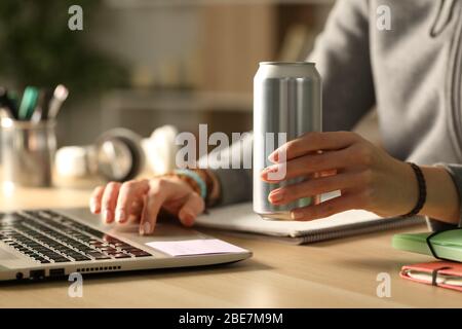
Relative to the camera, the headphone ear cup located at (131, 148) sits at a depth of 182 centimetres.
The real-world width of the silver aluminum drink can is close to 7 centimetres.
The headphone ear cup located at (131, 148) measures 7 centimetres across.
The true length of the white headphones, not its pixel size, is 18 centimetres.
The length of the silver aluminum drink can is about 15 centimetres.
